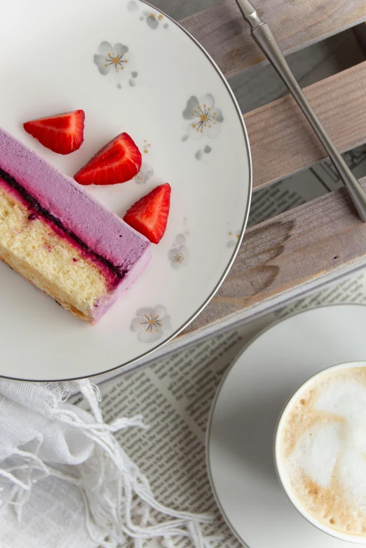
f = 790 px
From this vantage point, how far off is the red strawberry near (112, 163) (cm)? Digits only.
36.4
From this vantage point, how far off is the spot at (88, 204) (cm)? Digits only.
37.0
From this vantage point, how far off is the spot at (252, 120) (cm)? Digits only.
38.1
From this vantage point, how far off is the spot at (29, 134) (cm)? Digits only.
37.5
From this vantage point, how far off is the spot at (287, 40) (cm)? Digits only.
38.1
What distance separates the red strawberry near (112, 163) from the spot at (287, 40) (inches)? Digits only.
4.1
